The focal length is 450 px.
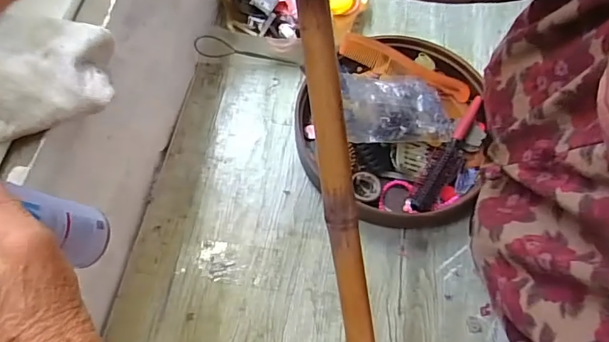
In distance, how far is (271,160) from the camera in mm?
671

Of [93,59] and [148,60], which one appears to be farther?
[148,60]

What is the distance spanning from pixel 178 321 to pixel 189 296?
0.111 feet

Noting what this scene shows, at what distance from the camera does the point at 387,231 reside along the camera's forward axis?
2.031ft

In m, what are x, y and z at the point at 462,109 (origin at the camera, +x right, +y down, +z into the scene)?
(0.238, -0.093, 0.672)

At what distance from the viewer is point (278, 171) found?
664 millimetres

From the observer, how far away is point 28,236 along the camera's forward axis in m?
0.23

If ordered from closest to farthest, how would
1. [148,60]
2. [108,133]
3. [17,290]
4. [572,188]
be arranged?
[17,290] < [572,188] < [108,133] < [148,60]

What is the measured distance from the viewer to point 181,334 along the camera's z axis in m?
0.57

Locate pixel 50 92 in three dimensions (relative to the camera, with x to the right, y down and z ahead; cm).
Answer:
(-22.8, -7.1, 40.0)

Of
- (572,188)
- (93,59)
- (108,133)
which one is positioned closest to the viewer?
(572,188)

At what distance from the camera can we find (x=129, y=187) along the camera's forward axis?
571 millimetres

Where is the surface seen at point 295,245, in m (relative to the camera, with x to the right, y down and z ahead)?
(-0.013, 0.103, 0.615)

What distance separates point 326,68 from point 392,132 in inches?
10.92

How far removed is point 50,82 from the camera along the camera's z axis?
40.3 centimetres

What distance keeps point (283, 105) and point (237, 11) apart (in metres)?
0.19

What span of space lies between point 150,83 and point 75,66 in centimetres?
18.0

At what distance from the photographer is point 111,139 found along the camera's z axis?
51.2cm

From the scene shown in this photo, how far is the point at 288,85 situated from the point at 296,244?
0.26 m

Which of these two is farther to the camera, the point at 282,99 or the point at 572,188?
the point at 282,99

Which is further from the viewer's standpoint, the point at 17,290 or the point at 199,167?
the point at 199,167

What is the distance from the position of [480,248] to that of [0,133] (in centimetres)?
41.7

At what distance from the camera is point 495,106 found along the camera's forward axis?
370 millimetres
